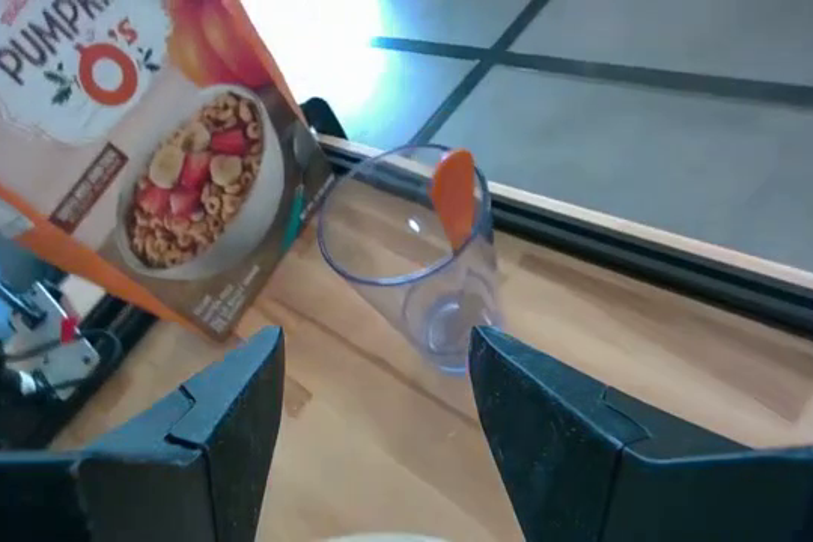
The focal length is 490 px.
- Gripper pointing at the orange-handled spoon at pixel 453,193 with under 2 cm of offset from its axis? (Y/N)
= N
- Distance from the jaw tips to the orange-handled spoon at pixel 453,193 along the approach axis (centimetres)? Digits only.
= 8.1
